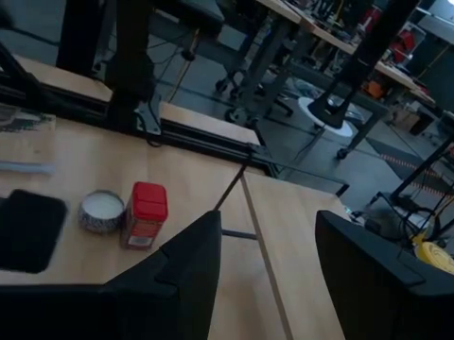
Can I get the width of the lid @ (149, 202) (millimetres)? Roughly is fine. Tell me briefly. To grasp the lid @ (149, 202), the gripper must open about 45 mm.
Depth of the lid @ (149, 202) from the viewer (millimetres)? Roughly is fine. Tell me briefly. From where the picture was taken, the lid @ (149, 202) is about 421 mm away.
